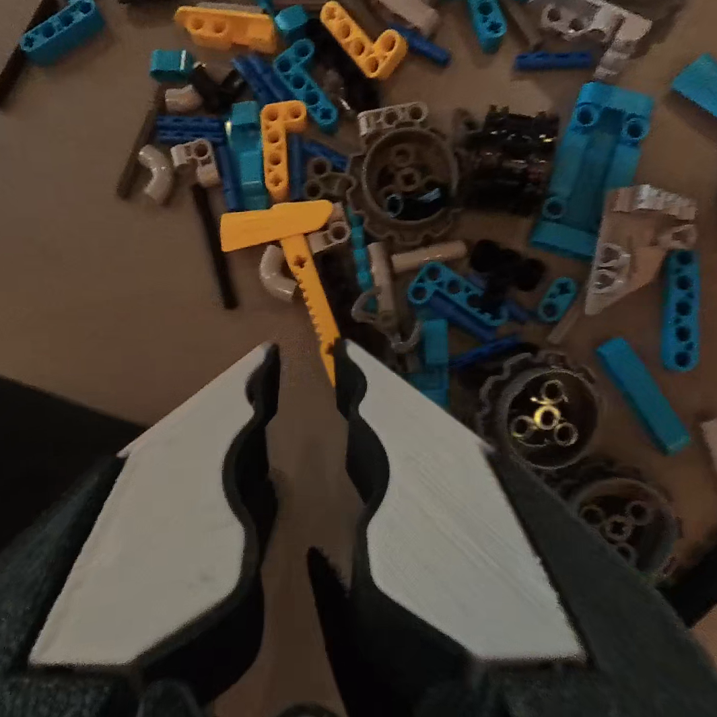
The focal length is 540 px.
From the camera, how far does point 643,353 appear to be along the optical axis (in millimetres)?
186

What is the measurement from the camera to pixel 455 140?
0.194 metres

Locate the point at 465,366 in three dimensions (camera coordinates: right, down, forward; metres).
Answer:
(0.034, 0.004, 0.182)

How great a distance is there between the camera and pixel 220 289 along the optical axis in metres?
0.188

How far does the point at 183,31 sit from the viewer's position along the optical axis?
209mm

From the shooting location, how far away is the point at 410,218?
0.181m

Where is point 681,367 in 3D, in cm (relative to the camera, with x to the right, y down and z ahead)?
(10.0, 0.4, 18.0)

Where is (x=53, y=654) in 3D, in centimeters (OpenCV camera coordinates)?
(-3.6, 3.5, 5.8)

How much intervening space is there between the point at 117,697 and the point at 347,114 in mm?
189

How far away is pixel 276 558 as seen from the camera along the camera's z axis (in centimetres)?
17.6

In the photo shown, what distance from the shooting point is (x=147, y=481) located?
0.085 meters

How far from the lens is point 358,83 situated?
0.643 ft

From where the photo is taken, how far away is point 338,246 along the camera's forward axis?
188mm
